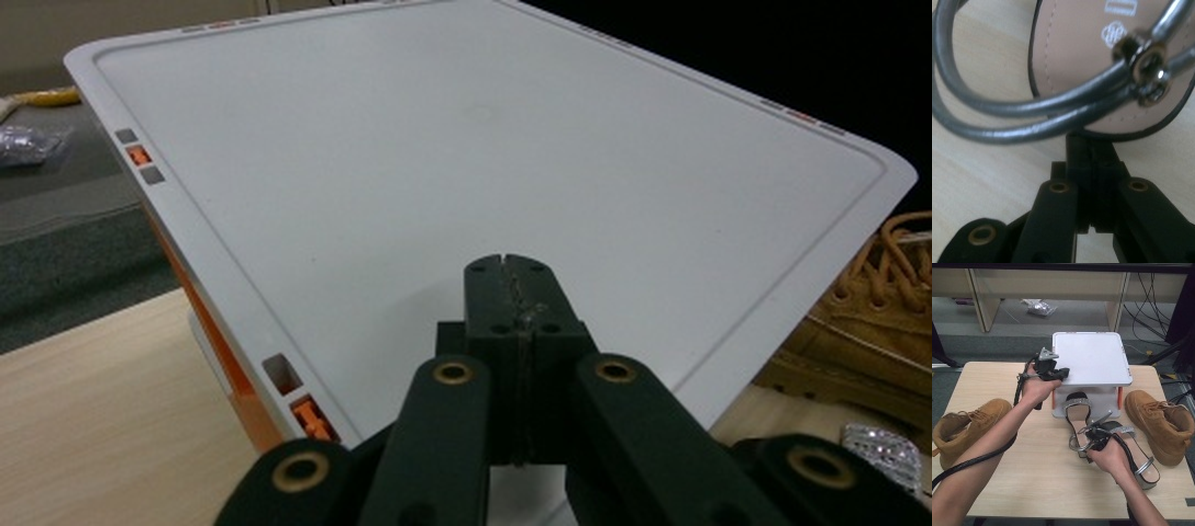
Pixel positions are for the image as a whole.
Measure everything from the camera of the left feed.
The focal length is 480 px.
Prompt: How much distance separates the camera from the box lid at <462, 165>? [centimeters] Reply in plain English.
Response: The distance from the camera to the box lid at <462, 165> is 16.2 cm.

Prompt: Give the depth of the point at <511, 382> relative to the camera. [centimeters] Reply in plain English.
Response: In this image, the depth of the point at <511, 382> is roughly 7.5 cm.

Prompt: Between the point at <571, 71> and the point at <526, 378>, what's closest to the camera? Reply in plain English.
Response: Looking at the point at <571, 71> and the point at <526, 378>, the camera sits closer to the point at <526, 378>.

